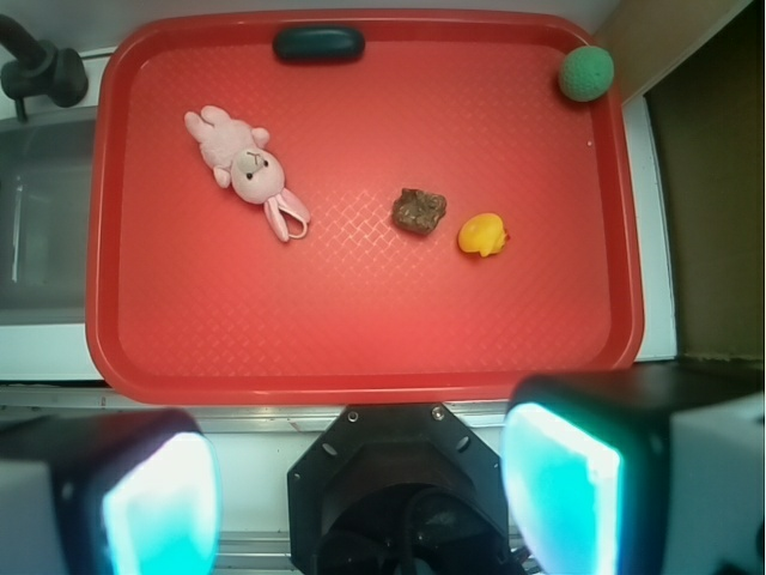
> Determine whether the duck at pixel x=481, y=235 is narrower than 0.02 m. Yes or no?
no
